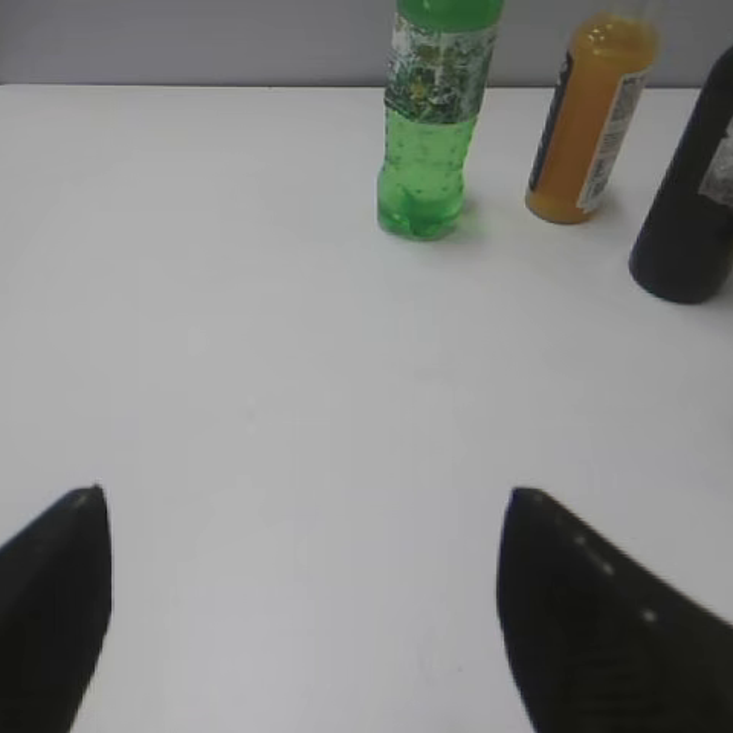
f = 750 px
With the camera unmoved, the horizontal direction the orange juice bottle at (613,52) must move in to be centred is left.
As viewed by the camera, the wine bottle at (715,194) sits, relative to the gripper fingers, on the right.
Considering only the image's vertical axis, the way the orange juice bottle at (613,52) lies from the wine bottle at (715,194) is up.
